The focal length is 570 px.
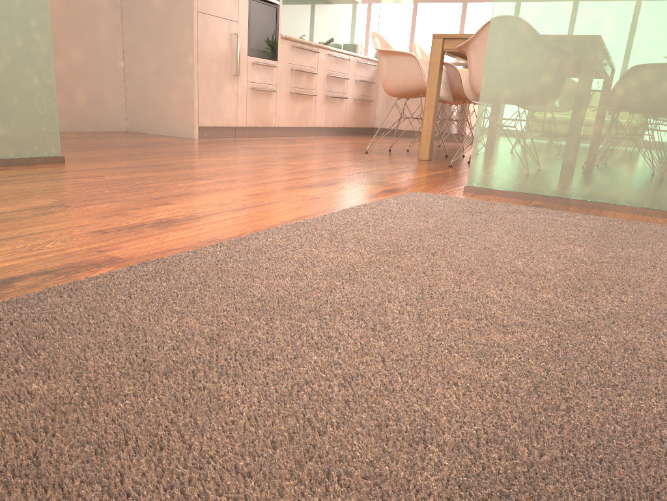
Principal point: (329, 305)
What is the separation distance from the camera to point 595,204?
2.29 meters

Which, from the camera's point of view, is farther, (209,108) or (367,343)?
(209,108)

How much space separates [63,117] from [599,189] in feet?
12.2

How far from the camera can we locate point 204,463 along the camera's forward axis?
0.49 m

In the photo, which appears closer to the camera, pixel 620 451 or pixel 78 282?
pixel 620 451

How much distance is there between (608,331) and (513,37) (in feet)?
5.95

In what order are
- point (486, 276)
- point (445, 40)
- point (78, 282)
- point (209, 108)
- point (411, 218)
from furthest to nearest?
point (209, 108) → point (445, 40) → point (411, 218) → point (486, 276) → point (78, 282)

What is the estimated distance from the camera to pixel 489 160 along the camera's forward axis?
2445 millimetres

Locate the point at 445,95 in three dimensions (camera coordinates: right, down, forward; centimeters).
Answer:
(88, -159, 435)

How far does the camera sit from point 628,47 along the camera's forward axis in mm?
2113

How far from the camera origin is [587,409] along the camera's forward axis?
623 millimetres

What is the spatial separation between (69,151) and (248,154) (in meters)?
1.03

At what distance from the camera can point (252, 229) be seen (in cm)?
149

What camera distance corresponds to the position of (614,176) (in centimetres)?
224

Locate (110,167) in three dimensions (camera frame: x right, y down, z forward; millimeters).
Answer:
(-947, -601, 2488)

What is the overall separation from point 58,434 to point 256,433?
6.9 inches

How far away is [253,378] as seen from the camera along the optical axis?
25.4 inches

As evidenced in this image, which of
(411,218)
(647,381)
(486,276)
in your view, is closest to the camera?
(647,381)

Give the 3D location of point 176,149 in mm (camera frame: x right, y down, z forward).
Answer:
(-943, -968, 3542)

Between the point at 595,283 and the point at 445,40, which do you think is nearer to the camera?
the point at 595,283

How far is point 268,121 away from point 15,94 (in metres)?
3.22

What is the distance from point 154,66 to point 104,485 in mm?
4655

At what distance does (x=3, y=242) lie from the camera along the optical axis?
3.93 ft
